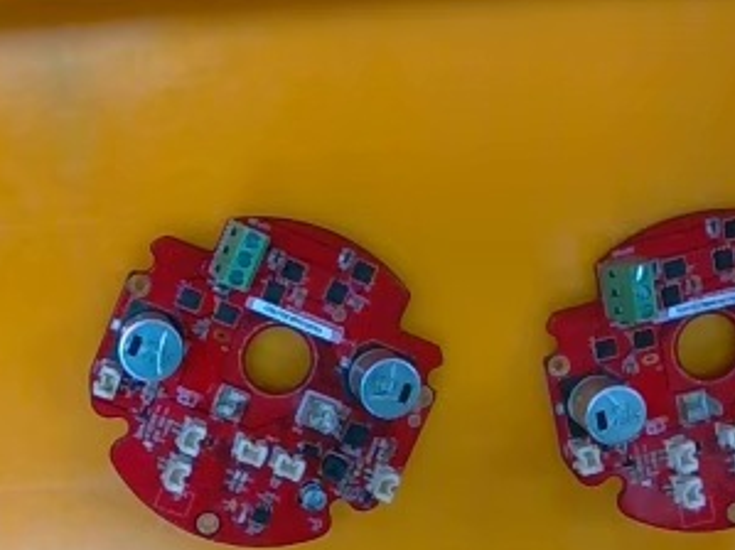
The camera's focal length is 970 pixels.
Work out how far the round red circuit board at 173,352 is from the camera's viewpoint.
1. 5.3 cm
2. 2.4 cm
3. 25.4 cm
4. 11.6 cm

3. 25.4 cm

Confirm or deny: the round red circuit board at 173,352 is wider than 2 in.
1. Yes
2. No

1. Yes

